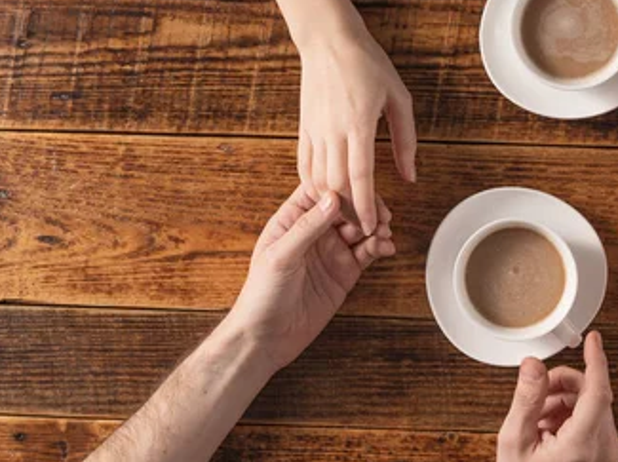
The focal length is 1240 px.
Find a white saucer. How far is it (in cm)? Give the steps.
Location: (512, 210)
Edge pixels: (434, 314), (590, 225)
Span in the image = sqrt((590 - 434)^2 + (314 - 225)^2) = 180 px
Physical span ≈ 14.9 cm
Depth = focal length * physical span / span in the image = 1240 * 14.9 / 180 = 102.6 cm
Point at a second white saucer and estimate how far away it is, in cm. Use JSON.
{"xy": [516, 65], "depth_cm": 102.7}
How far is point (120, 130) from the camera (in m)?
1.07
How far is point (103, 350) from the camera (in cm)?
107.0
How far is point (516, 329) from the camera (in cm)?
101.0
